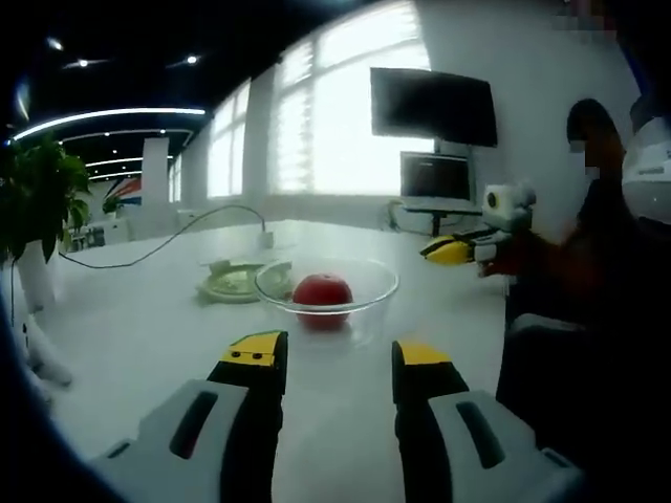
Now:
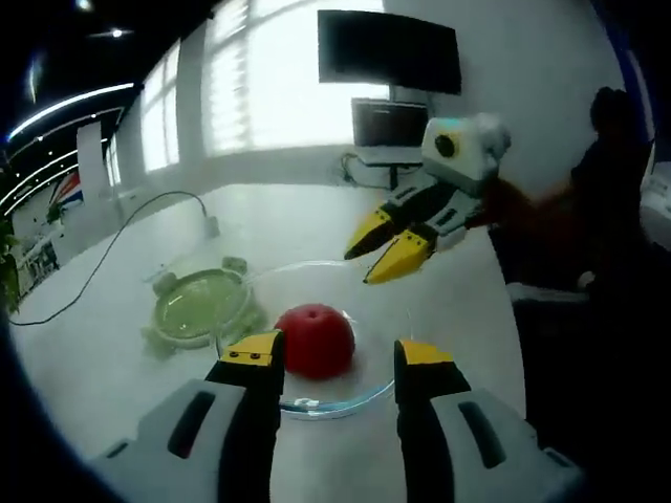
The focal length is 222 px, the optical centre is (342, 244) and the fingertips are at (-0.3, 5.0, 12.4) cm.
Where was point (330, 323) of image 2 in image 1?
[339, 283]
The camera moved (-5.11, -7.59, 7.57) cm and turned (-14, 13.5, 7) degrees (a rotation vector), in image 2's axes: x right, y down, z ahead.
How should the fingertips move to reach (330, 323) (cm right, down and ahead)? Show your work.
In image 1: (339, 283)
Lens distortion: small
Corrected for the turn = (339, 283) rotated by (14, -13.5, -7) degrees = (287, 232)
Shift in y = 232 - 323 = -91 px
Pixels from centre = 232 - 244 = -12 px
Depth = (focal length * move down - pixels from centre * move ahead) / shift = (222 * (-7.59) - (-12) * 7.57) / (-91) = (-1684.98 - (-90.84)) / (-91) = -1594.14 / (-91) = 17.5 cm
Right of the camera: about -1.0 cm
Down from the camera: about 6.5 cm
Offset = (right, down, depth) - fingertips = (-1.0, 6.5, 17.5) - (-0.3, 5.0, 12.4) = (-0.7, 1.5, 5.1) cm
Between the fingers? no
